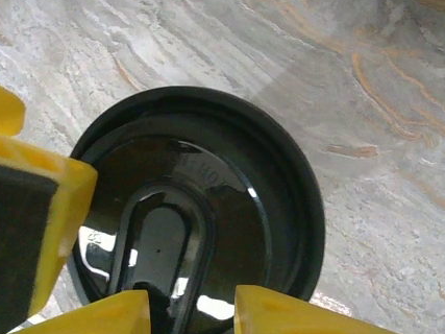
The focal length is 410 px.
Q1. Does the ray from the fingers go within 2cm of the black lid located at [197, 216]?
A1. yes

